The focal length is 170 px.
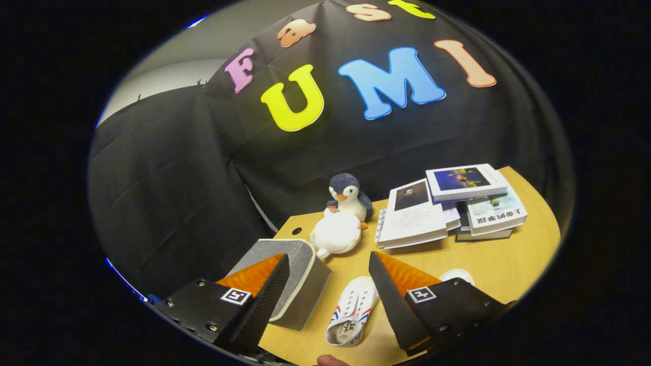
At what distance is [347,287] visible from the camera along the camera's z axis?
32.0cm

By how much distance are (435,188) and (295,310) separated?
0.483m

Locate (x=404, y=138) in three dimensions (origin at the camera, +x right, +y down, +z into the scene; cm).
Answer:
(28.4, -22.4, 56.6)

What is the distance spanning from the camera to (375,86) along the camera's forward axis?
499 millimetres

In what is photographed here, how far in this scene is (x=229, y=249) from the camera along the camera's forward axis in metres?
0.902

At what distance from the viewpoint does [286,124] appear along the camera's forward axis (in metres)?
0.744

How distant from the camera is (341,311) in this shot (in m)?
0.253

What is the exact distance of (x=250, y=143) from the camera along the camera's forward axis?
35.76 inches

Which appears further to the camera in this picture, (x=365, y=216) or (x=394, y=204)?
(x=365, y=216)

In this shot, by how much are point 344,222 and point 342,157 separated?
1.161ft

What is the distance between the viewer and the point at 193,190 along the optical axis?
0.801 m

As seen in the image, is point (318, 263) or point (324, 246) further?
point (324, 246)

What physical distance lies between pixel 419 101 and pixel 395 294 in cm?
65.2

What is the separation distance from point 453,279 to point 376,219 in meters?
0.552

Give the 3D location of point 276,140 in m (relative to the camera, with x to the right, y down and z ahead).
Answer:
(-0.284, -0.300, 0.816)

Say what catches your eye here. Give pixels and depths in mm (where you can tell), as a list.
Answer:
- grey storage box (299, 284): 312 mm
- wooden table (508, 270)
- plush penguin (349, 205): 559 mm

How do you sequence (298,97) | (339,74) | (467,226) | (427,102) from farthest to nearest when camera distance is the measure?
(298,97)
(339,74)
(427,102)
(467,226)

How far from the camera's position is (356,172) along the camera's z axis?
726 millimetres
